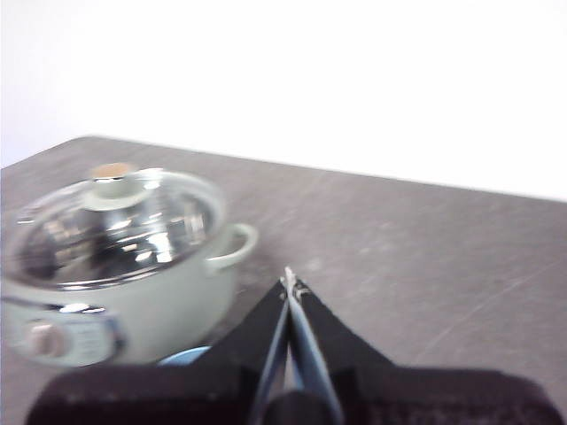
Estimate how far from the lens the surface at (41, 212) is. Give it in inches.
The surface at (41, 212) lies at roughly 18.0 inches from the camera.

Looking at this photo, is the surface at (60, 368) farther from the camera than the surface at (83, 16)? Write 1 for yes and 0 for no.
0

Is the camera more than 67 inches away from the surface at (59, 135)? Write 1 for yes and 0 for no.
0

